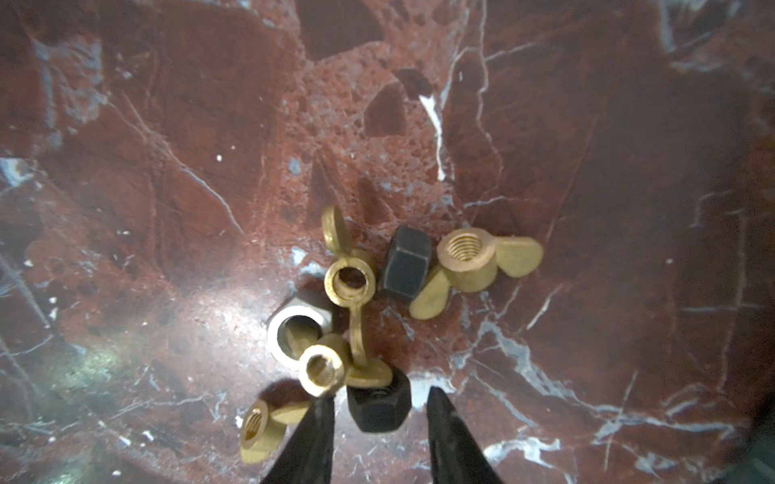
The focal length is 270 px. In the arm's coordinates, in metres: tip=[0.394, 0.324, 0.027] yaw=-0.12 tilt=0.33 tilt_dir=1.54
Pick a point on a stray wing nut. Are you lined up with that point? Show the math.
Stray wing nut: pixel (260, 431)
Where the gripper would land: (381, 398)
Error right in the image ≈ -0.045 m
Error up in the image ≈ -0.016 m
Image right, in the arm's axes = (cos(yaw), sin(yaw)) = (cos(-0.12), sin(-0.12)) = (0.993, -0.120)
Image up, in the arm's axes = (-sin(yaw), cos(yaw)) = (0.120, 0.993)
Move = error right × image right + error up × image up = -0.045 × (0.993, -0.120) + (-0.016) × (0.120, 0.993) = (-0.047, -0.010) m
Goal = tip + move = (0.394, 0.324) + (-0.047, -0.010) = (0.347, 0.314) m
Length of the move = √((-0.047)² + (-0.010)²) = 0.048 m
Lined up (within 0.02 m)? 0.048 ≥ 0.02, so no
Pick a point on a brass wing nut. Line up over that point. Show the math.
Brass wing nut: pixel (322, 371)
Where the gripper would land: (381, 398)
Error right in the image ≈ -0.020 m
Error up in the image ≈ 0.012 m
Image right, in the arm's axes = (cos(yaw), sin(yaw)) = (cos(-0.12), sin(-0.12)) = (0.993, -0.120)
Image up, in the arm's axes = (-sin(yaw), cos(yaw)) = (0.120, 0.993)
Move = error right × image right + error up × image up = -0.020 × (0.993, -0.120) + 0.012 × (0.120, 0.993) = (-0.018, 0.014) m
Goal = tip + move = (0.394, 0.324) + (-0.018, 0.014) = (0.376, 0.338) m
Length of the move = √((-0.018)² + 0.014²) = 0.023 m
Lined up before the move (within 0.02 m)? 0.023 ≥ 0.02, so no
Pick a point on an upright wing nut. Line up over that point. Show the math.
Upright wing nut: pixel (350, 281)
Where the gripper would land: (381, 398)
Error right in the image ≈ -0.012 m
Error up in the image ≈ 0.036 m
Image right, in the arm's axes = (cos(yaw), sin(yaw)) = (cos(-0.12), sin(-0.12)) = (0.993, -0.120)
Image up, in the arm's axes = (-sin(yaw), cos(yaw)) = (0.120, 0.993)
Move = error right × image right + error up × image up = -0.012 × (0.993, -0.120) + 0.036 × (0.120, 0.993) = (-0.008, 0.037) m
Goal = tip + move = (0.394, 0.324) + (-0.008, 0.037) = (0.386, 0.361) m
Length of the move = √((-0.008)² + 0.037²) = 0.038 m
Lined up before the move (within 0.02 m)? 0.038 ≥ 0.02, so no
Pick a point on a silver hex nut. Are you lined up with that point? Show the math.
Silver hex nut: pixel (289, 331)
Where the gripper would land: (381, 398)
Error right in the image ≈ -0.033 m
Error up in the image ≈ 0.020 m
Image right, in the arm's axes = (cos(yaw), sin(yaw)) = (cos(-0.12), sin(-0.12)) = (0.993, -0.120)
Image up, in the arm's axes = (-sin(yaw), cos(yaw)) = (0.120, 0.993)
Move = error right × image right + error up × image up = -0.033 × (0.993, -0.120) + 0.020 × (0.120, 0.993) = (-0.030, 0.024) m
Goal = tip + move = (0.394, 0.324) + (-0.030, 0.024) = (0.364, 0.348) m
Length of the move = √((-0.030)² + 0.024²) = 0.038 m
Lined up (within 0.02 m)? 0.038 ≥ 0.02, so no
